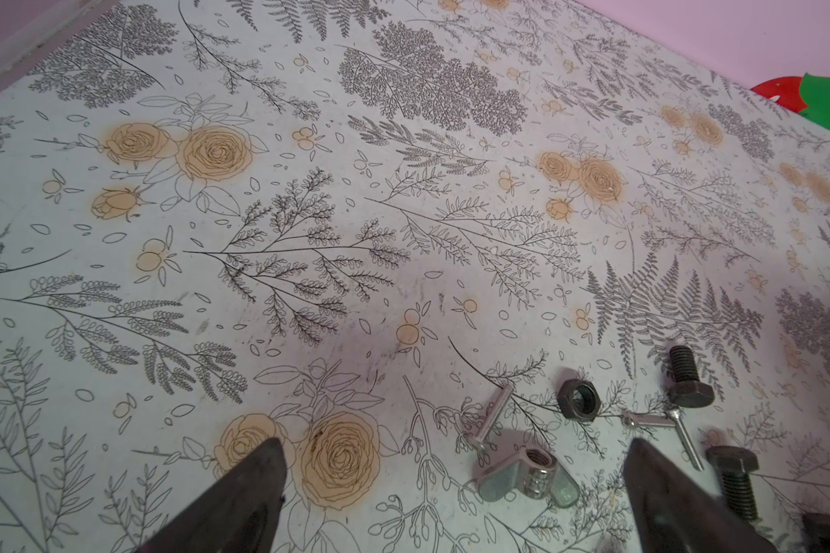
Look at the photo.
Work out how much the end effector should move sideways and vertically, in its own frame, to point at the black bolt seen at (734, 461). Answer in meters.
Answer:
0.160 m right and 0.103 m down
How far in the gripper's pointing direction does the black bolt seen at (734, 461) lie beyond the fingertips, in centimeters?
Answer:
6.6 cm
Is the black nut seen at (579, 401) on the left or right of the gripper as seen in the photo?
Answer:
Right
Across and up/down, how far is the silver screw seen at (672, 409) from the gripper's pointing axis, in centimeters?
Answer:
13.3 cm right and 9.1 cm down
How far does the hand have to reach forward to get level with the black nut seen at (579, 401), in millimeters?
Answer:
85 mm
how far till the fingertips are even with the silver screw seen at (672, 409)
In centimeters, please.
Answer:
9.0 cm
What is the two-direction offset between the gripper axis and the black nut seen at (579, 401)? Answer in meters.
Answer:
0.071 m right and 0.078 m down
